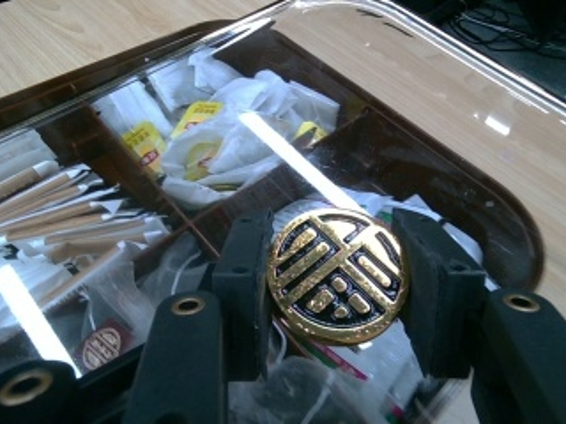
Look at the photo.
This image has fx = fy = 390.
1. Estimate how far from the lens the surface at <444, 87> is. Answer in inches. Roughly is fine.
13 in
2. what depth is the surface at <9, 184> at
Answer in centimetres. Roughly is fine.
21 cm
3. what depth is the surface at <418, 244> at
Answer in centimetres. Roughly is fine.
8 cm
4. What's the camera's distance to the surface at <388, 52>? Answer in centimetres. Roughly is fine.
36 cm
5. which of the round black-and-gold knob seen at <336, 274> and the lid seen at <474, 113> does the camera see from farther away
the lid
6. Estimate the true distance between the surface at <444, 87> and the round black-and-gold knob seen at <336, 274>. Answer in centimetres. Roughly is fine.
30 cm
